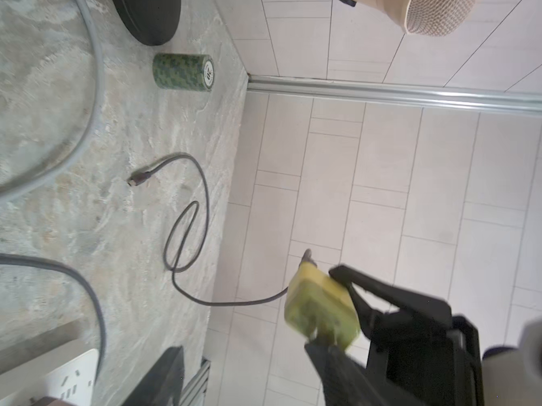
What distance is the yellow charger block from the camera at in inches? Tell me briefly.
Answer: 7.2 in, roughly.
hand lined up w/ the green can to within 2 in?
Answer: nope
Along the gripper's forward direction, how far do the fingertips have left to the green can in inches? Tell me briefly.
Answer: Looks like 11.2 in.
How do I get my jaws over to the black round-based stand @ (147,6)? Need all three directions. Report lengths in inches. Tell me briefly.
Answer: 4.3 in left, 5.1 in up and 10.8 in forward in the gripper frame.
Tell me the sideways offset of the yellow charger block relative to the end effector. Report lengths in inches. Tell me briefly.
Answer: Around 1.8 in right.
